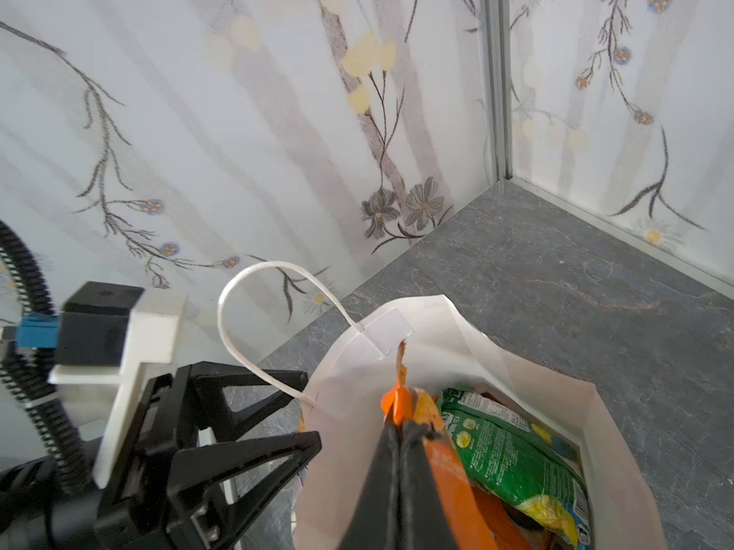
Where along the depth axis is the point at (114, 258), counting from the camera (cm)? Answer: 45.7 centimetres
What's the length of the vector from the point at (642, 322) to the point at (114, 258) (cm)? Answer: 72.7 centimetres
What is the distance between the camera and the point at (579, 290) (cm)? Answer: 45.6 centimetres
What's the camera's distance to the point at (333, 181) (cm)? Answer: 53.6 centimetres
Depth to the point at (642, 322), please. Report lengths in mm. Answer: 397 millimetres
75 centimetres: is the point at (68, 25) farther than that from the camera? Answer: no
